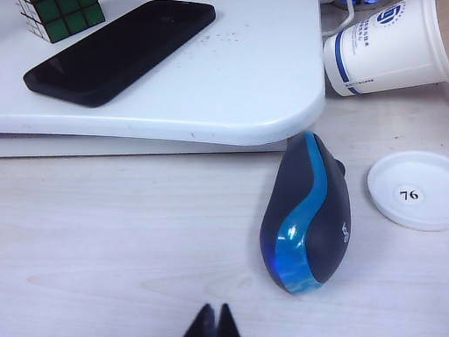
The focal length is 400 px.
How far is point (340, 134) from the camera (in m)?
0.33
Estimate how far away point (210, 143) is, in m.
0.30
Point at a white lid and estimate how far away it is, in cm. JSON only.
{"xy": [424, 190], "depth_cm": 27.3}
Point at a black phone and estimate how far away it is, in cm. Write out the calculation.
Pixel: (120, 47)
Endpoints: (49, 97), (208, 4)
Apparent size = sqrt((208 - 49)^2 + (97 - 4)^2) = 184 px
Physical size ≈ 16.4 cm
Distance = focal length * physical size / apparent size = 400 * 16.4 / 184 = 35.7 cm
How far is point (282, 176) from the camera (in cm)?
22.5
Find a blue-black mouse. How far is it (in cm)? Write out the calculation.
Pixel: (308, 215)
Endpoints: (286, 291), (329, 153)
Apparent size = sqrt((329 - 286)^2 + (291 - 153)^2) = 145 px
Physical size ≈ 7.9 cm
Distance = focal length * physical size / apparent size = 400 * 7.9 / 145 = 21.8 cm
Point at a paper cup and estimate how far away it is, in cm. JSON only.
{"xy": [391, 39], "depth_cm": 29.4}
